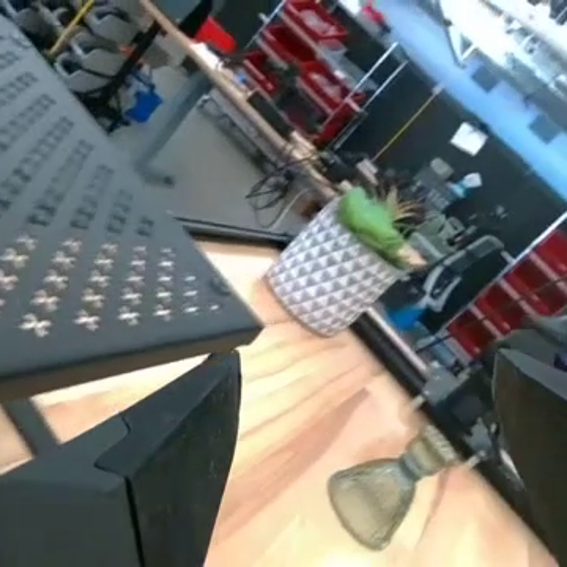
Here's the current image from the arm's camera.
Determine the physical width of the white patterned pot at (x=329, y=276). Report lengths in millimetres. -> Roughly 122 millimetres.
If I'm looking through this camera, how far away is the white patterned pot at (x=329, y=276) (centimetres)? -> Roughly 61.3 centimetres from the viewpoint.
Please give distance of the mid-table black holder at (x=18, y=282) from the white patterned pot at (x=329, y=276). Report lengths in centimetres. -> 49.1 centimetres or so.
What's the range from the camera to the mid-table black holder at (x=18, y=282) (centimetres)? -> It's roughly 13.0 centimetres from the lens.
